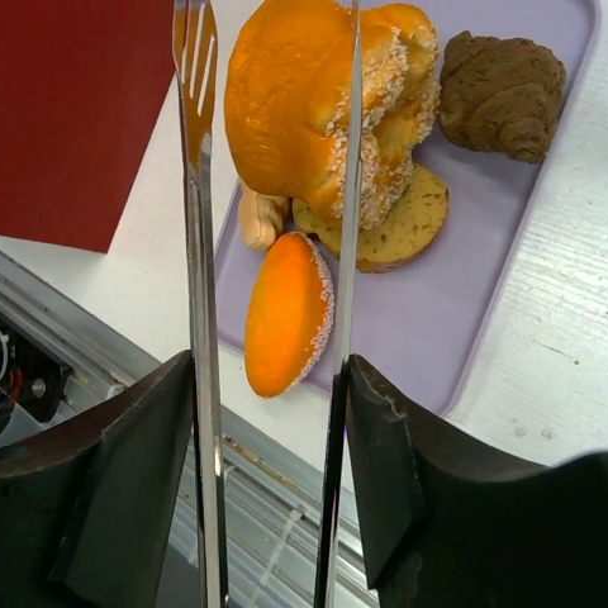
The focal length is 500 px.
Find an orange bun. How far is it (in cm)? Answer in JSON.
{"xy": [288, 323], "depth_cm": 33.5}
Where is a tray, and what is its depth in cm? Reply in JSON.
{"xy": [421, 313], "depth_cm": 34.5}
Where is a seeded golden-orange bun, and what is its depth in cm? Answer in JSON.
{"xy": [291, 57], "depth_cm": 25.1}
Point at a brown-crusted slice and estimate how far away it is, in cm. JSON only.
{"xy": [412, 224], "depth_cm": 32.8}
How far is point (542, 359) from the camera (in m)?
0.311
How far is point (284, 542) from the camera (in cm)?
39.5
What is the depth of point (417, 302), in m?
0.347
